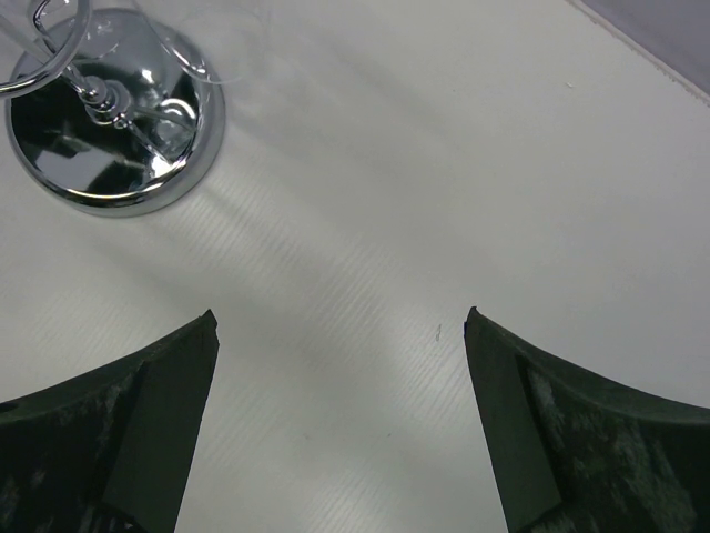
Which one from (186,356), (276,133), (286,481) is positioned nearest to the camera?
(186,356)

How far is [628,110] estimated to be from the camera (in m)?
0.331

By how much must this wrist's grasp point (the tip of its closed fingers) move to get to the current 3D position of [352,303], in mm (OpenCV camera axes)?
(2, 5, 160)

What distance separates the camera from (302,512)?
0.966 feet

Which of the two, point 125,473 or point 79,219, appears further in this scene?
point 79,219

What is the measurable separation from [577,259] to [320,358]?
0.201 meters

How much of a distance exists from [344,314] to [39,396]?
0.755 ft

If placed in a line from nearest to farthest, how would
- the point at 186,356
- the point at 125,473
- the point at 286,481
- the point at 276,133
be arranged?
the point at 125,473, the point at 186,356, the point at 286,481, the point at 276,133

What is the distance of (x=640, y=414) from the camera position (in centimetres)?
6.4

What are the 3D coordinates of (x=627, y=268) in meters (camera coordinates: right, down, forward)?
(0.199, 0.000, 0.319)

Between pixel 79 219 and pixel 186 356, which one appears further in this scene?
pixel 79 219

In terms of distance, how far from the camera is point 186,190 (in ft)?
1.012

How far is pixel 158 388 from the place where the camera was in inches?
4.15

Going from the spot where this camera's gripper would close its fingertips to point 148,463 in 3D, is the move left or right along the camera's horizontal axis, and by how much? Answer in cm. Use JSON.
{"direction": "left", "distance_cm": 4.3}

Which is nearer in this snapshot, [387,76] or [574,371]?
[574,371]

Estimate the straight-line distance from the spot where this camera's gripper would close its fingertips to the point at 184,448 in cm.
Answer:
5.9

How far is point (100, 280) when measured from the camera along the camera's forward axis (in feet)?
0.995

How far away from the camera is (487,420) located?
12.7 cm

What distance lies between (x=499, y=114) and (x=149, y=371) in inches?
12.10

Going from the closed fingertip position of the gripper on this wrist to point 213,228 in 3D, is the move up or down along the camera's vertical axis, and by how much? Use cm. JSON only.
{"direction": "up", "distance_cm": 4.9}

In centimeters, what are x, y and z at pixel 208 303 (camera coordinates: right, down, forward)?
(-10.5, 2.4, 30.5)

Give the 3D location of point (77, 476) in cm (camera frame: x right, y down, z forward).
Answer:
(-4.9, 3.6, 7.5)

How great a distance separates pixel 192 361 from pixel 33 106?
277mm

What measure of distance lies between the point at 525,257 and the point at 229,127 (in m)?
0.236

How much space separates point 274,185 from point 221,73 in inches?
3.68

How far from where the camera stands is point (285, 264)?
0.309 m

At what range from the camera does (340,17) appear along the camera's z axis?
32.8 centimetres
